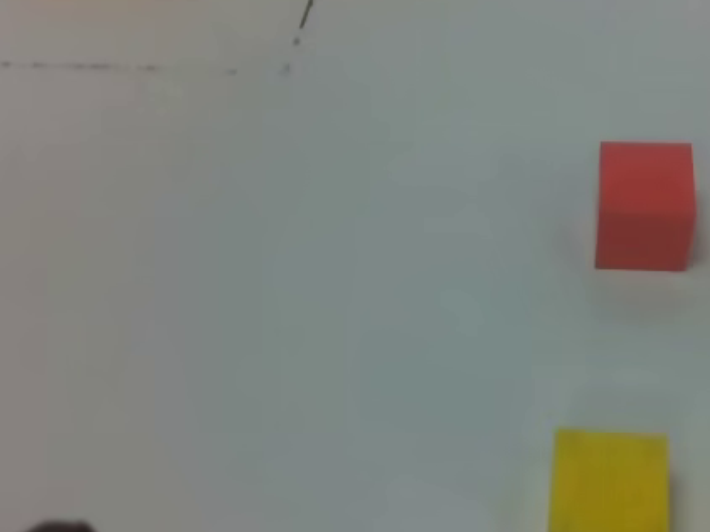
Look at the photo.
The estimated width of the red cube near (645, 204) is 41 mm.
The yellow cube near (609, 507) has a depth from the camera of 345 mm.
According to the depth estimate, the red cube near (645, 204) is 428 mm from the camera.
